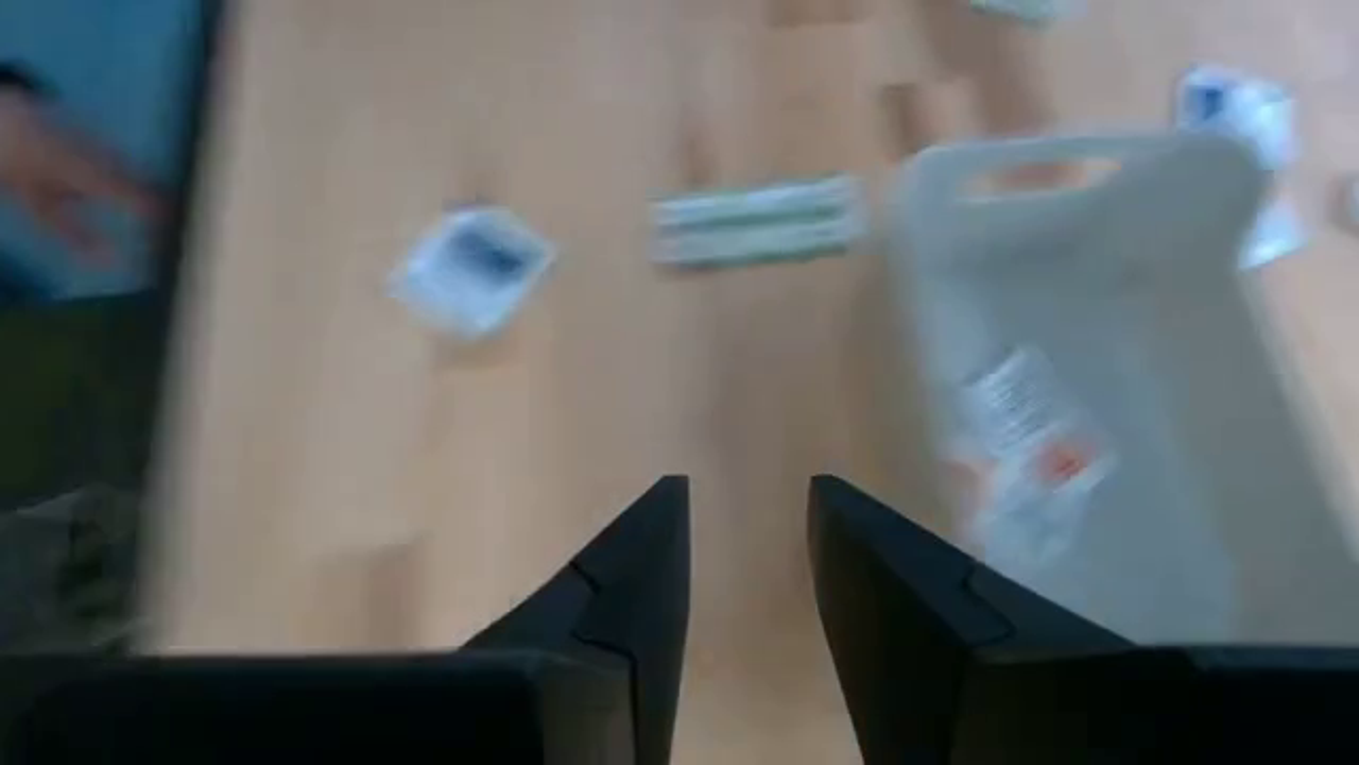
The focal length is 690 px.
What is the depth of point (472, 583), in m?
0.26
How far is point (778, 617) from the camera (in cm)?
25.7
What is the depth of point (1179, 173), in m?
0.25
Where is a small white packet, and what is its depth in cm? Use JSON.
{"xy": [463, 279], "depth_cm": 29.4}
